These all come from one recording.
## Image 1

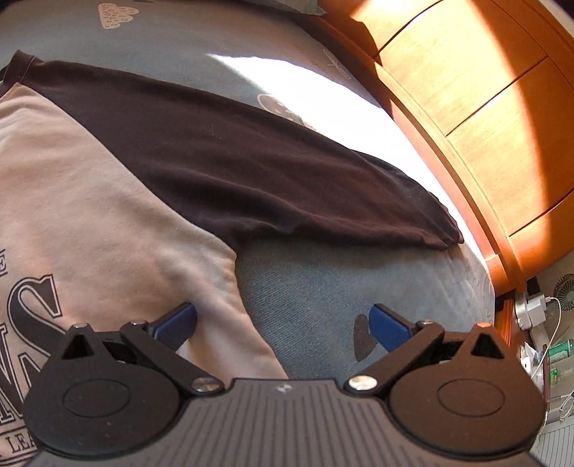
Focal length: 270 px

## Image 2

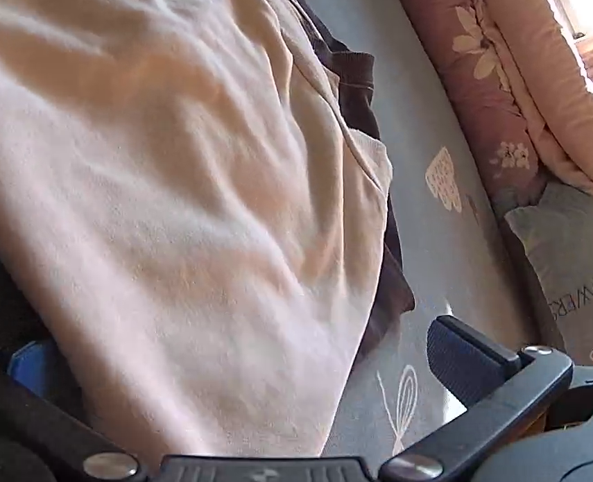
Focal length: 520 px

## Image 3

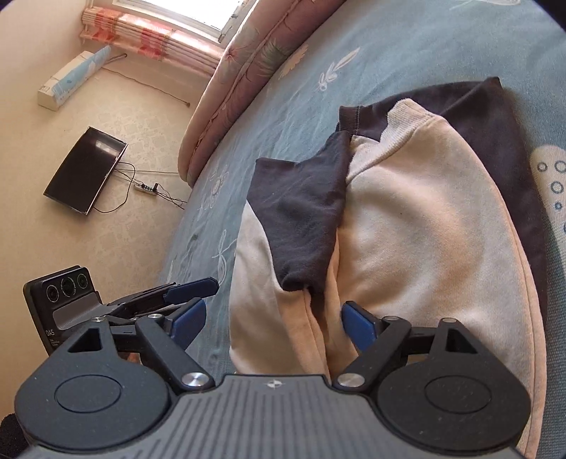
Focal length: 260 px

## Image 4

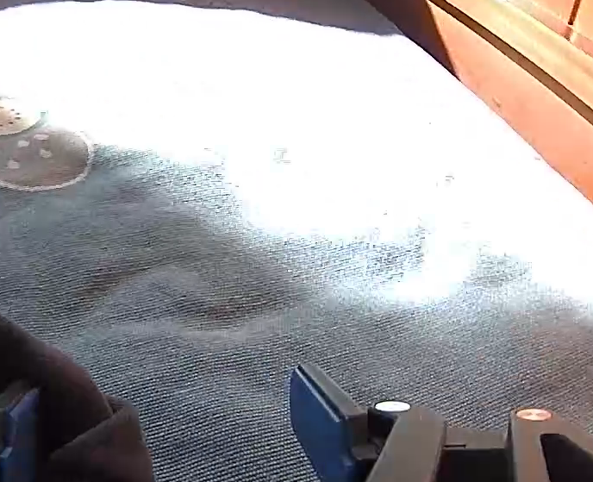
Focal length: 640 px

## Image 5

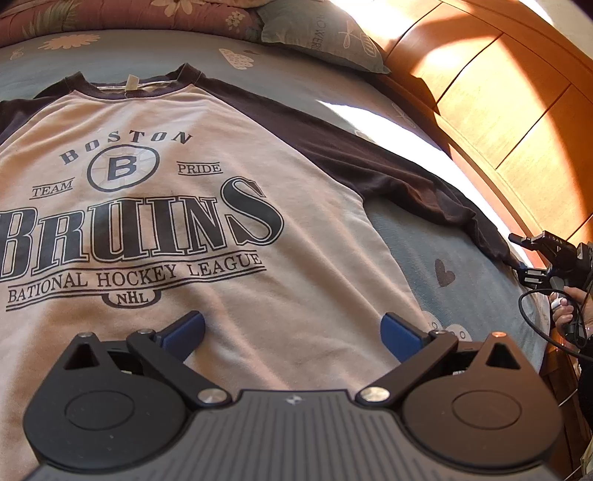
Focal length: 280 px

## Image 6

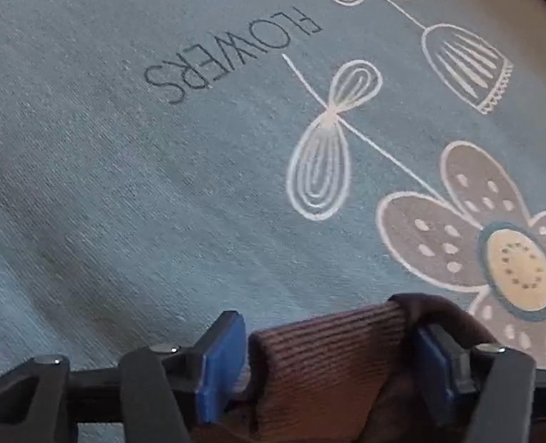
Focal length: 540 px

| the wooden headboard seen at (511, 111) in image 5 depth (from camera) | 47.1 cm |
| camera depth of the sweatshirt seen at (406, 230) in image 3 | 14.6 cm |
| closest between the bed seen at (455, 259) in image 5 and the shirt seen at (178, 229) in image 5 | the shirt |
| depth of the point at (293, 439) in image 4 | 20.1 cm |
